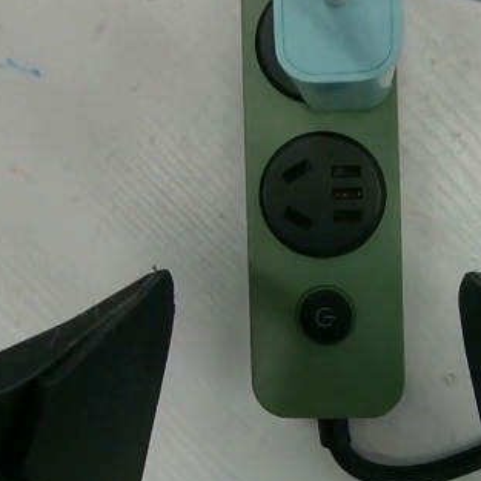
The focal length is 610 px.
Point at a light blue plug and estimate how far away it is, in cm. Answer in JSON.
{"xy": [337, 51], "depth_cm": 13.1}
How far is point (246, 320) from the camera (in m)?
0.207
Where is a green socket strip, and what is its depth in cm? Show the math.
Position in the image: (348, 375)
Edge pixels: (246, 130), (396, 126)
Apparent size = √((396 − 246)² + (130 − 126)²) = 150 px
Actual size ≈ 4.3 cm
Depth = focal length × actual size / apparent size = 610 × 4.3 / 150 = 17.5 cm
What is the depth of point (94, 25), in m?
0.210
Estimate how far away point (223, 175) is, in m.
0.207
